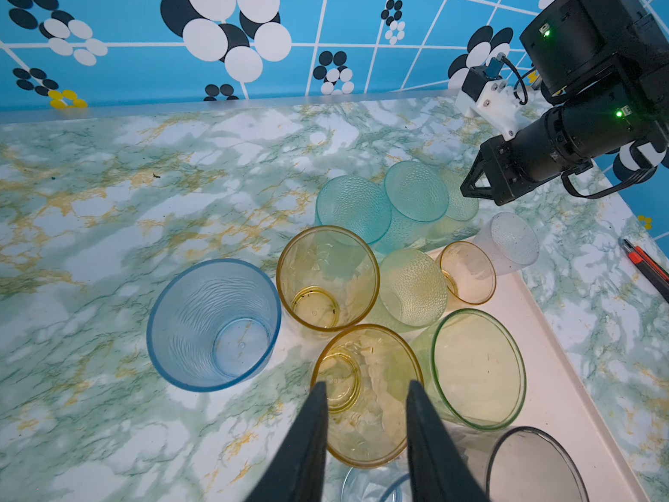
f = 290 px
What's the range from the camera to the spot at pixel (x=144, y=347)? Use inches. 12.8 inches.
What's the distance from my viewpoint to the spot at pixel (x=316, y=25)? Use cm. 43.1 centimeters.
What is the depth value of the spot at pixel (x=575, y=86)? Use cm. 21.5 centimeters.
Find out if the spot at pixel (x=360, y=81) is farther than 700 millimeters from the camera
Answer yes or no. No.
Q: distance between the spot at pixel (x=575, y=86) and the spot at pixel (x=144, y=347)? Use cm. 46.7 centimeters.
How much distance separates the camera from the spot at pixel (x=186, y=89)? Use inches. 18.2 inches.
